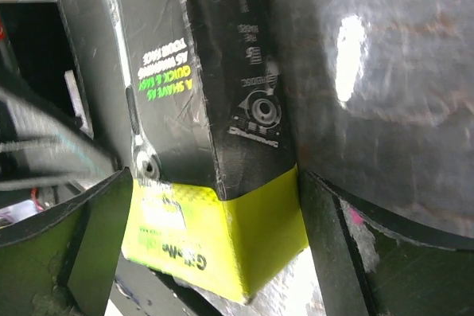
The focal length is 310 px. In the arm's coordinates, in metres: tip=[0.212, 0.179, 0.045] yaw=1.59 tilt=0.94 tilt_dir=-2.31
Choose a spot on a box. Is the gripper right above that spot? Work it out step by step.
Box: pixel (167, 20)
Going straight down, the gripper lands at: (214, 177)
Gap right in the picture ≈ -0.002 m
Gap up in the picture ≈ 0.070 m
Picture right, in the arm's axes = (cos(yaw), sin(yaw)) = (cos(1.59), sin(1.59)) = (-0.019, 1.000)
Picture up, in the arm's axes = (-sin(yaw), cos(yaw)) = (-1.000, -0.019)
Move = gap right × picture right + gap up × picture up = -0.002 × (-0.019, 1.000) + 0.070 × (-1.000, -0.019) = (-0.070, -0.003) m
Target = tip + move = (0.212, 0.179) + (-0.070, -0.003) = (0.142, 0.176) m
Distance to move = √((-0.070)² + (-0.003)²) = 0.070 m
Lined up (within 0.02 m)? 0.070 ≥ 0.02, so no
